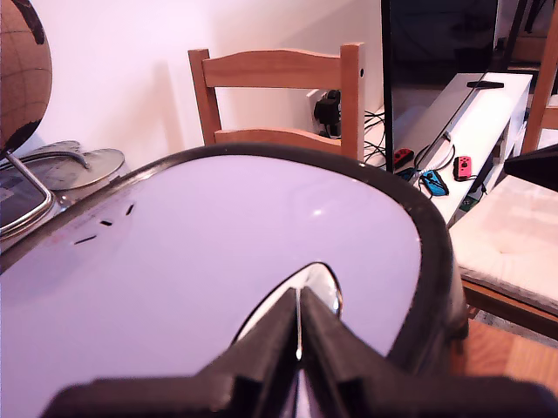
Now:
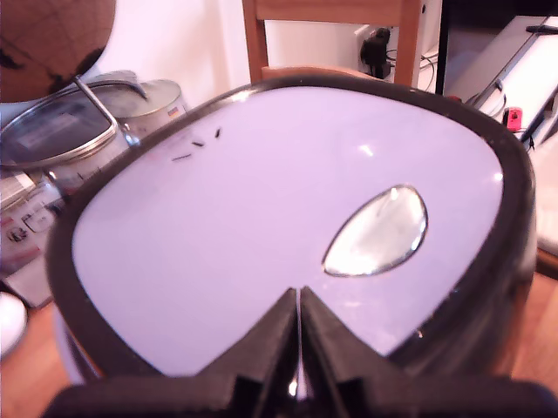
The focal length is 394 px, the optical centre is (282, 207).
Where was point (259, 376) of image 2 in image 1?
on the gripper
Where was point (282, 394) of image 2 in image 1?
on the gripper
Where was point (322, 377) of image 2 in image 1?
on the gripper
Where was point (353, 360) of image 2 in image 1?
on the gripper
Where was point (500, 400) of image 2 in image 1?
on the gripper
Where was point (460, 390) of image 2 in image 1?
on the gripper
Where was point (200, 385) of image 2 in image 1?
on the gripper
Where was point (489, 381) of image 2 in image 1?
on the gripper
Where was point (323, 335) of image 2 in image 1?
on the gripper
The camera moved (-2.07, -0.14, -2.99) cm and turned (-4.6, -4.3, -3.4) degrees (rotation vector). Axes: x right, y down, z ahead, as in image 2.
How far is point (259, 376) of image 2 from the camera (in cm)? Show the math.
Same point in image 1: it moves with the camera, so can't triangulate
Depth by eye ≈ 7.9 cm
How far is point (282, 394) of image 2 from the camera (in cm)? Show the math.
Same point in image 1: it moves with the camera, so can't triangulate
Depth by eye ≈ 9.4 cm
